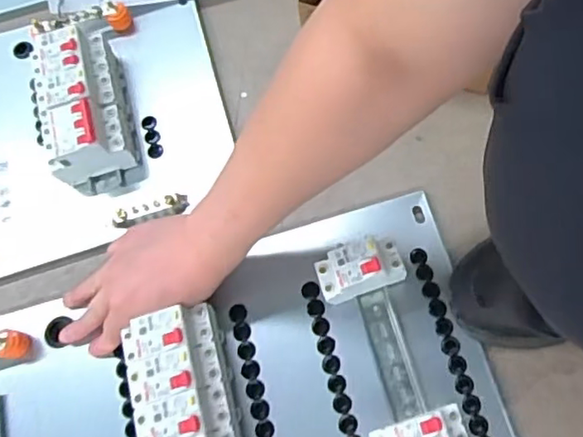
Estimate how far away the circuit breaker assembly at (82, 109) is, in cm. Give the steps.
Edges: (65, 24), (105, 193)
Actual size ≈ 18.5 cm
Size in pixels = √((105 - 65)² + (193 - 24)²) = 174 px
Focal length ≈ 590 px
Distance = focal length · actual size / size in pixels = 590 · 18.5 / 174 = 62.7 cm
